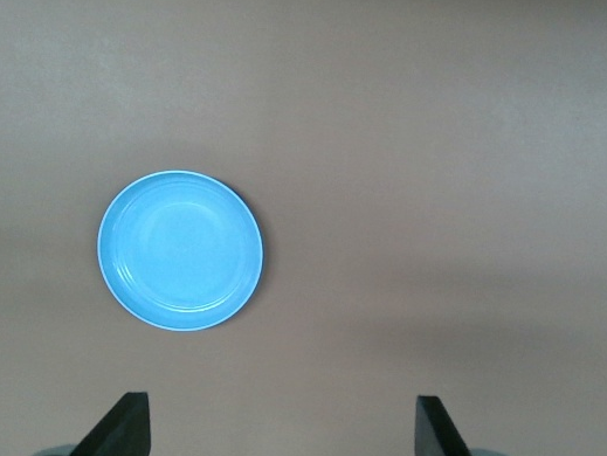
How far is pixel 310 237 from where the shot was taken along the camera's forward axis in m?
0.575

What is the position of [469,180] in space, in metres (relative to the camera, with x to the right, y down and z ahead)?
(0.210, -0.060, 0.566)

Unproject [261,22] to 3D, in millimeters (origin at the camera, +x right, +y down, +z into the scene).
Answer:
(-49, -242, 539)

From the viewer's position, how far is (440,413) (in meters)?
0.129

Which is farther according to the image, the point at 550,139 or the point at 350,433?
the point at 350,433

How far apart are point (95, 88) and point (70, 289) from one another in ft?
0.830

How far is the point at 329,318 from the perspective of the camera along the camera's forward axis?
0.590 m

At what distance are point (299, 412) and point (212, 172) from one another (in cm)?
33.9

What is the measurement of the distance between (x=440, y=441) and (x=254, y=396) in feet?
1.731

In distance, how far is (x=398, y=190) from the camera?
0.567 metres

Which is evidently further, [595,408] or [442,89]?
[595,408]

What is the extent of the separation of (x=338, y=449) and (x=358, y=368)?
12.2 cm

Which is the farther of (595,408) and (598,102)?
(595,408)

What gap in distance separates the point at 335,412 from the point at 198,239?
0.297 metres

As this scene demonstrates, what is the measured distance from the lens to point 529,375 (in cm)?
60.0

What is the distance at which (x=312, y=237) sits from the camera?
0.575 m

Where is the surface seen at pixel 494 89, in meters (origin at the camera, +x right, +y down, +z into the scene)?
(0.234, -0.170, 0.551)

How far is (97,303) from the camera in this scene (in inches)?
23.07

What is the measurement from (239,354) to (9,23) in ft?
1.586

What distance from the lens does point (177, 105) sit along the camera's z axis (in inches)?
21.74

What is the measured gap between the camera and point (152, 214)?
0.564m
